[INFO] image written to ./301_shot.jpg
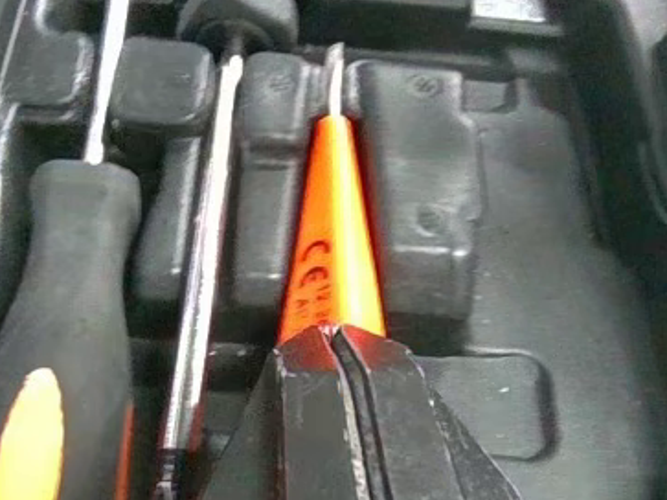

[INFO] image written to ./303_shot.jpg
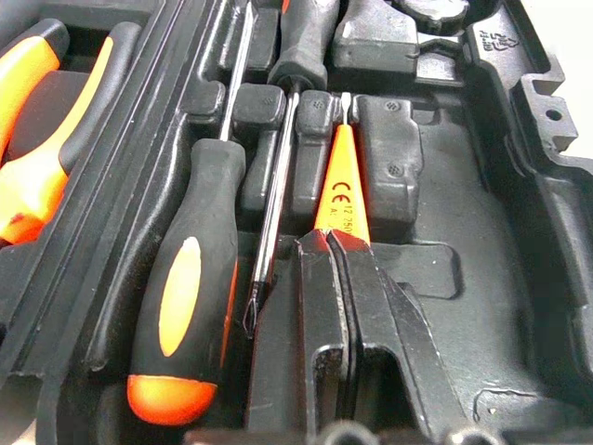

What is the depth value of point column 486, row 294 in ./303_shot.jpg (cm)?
~10.7 cm
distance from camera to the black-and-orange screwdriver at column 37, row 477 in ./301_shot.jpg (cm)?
~8.7 cm
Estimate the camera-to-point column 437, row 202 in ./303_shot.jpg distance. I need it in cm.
~12.3 cm
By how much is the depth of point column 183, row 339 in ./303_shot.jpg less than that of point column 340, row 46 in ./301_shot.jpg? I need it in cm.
6.1 cm
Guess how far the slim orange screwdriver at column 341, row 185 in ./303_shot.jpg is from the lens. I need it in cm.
~10.2 cm
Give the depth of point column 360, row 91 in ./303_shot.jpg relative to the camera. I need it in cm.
~14.8 cm
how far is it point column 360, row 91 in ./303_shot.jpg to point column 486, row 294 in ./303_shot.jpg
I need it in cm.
~8.9 cm
